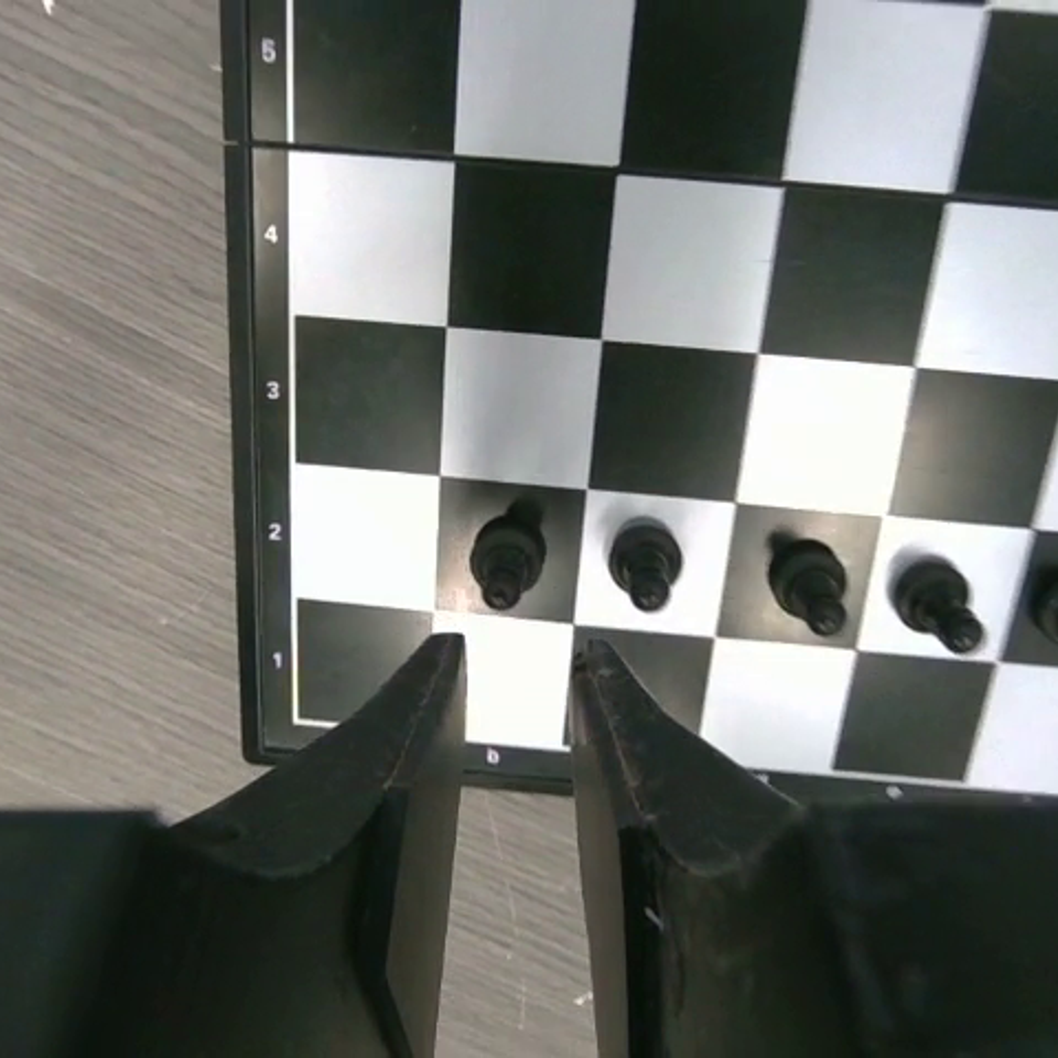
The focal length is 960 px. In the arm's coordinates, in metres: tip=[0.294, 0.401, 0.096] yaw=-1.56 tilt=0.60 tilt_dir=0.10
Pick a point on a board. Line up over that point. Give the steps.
Board: pixel (979, 285)
Spot straight below the gripper: (531, 551)
Offset right in the image ≈ 0.088 m
Offset up in the image ≈ 0.055 m
Image right, in the arm's axes = (cos(yaw), sin(yaw)) = (cos(-1.56), sin(-1.56)) = (0.011, -1.000)
Image up, in the arm's axes = (-sin(yaw), cos(yaw)) = (1.000, 0.011)
Move = offset right × image right + offset up × image up = 0.088 × (0.011, -1.000) + 0.055 × (1.000, 0.011) = (0.056, -0.087) m
Target = tip + move = (0.294, 0.401) + (0.056, -0.087) = (0.350, 0.314) m
Length of the move = √(0.056² + (-0.087)²) = 0.103 m
Lined up before moving (within 0.02 m)? 0.103 ≥ 0.02, so no
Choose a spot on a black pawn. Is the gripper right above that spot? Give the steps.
Black pawn: pixel (929, 589)
Spot straight below the gripper: (531, 551)
Offset right in the image ≈ 0.083 m
Offset up in the image ≈ -0.006 m
Image right, in the arm's axes = (cos(yaw), sin(yaw)) = (cos(-1.56), sin(-1.56)) = (0.011, -1.000)
Image up, in the arm's axes = (-sin(yaw), cos(yaw)) = (1.000, 0.011)
Move = offset right × image right + offset up × image up = 0.083 × (0.011, -1.000) + (-0.006) × (1.000, 0.011) = (-0.005, -0.083) m
Target = tip + move = (0.294, 0.401) + (-0.005, -0.083) = (0.289, 0.318) m
Length of the move = √((-0.005)² + (-0.083)²) = 0.083 m
Lined up (within 0.02 m)? 0.083 ≥ 0.02, so no
